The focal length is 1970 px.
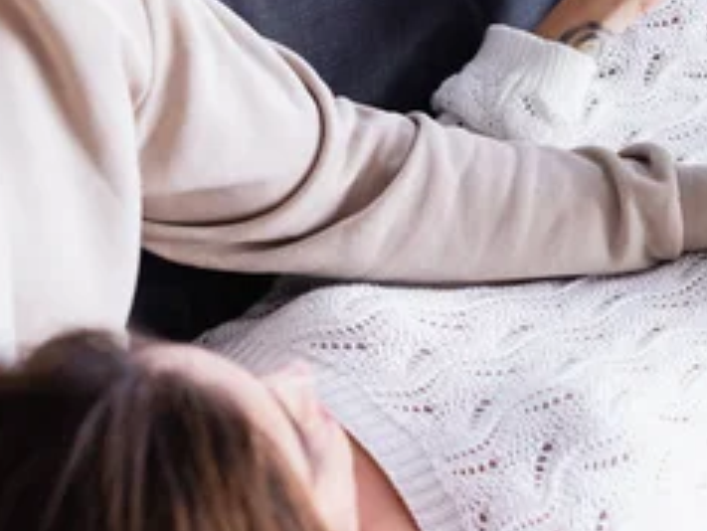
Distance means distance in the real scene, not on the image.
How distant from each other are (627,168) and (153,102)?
1.26 feet

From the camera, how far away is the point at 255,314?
1451 millimetres

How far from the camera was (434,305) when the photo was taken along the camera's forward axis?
4.59 ft

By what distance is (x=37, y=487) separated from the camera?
100 cm

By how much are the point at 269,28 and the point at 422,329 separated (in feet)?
0.86

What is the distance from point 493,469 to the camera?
1.26 m

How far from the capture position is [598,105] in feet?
5.22

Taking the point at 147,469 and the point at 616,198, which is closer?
the point at 147,469

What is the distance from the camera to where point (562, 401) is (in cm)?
130

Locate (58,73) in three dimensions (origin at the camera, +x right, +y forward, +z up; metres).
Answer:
(-0.17, 1.15, 0.11)

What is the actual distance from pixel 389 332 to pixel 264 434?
30 centimetres

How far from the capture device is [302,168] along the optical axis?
1367mm

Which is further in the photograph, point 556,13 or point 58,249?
point 556,13

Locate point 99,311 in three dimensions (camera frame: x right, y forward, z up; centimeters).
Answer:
(-15, 120, -3)

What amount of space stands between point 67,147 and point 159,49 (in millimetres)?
135

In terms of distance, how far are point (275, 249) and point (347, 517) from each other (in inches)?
11.6

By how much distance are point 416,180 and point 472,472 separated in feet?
0.80

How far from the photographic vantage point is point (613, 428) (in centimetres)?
129

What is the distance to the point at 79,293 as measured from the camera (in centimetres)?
117

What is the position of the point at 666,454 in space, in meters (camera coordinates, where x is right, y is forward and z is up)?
(0.21, 1.30, -0.12)

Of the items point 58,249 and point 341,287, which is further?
point 341,287

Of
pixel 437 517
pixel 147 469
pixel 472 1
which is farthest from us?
pixel 472 1

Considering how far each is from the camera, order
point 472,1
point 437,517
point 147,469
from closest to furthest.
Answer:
point 147,469 < point 437,517 < point 472,1
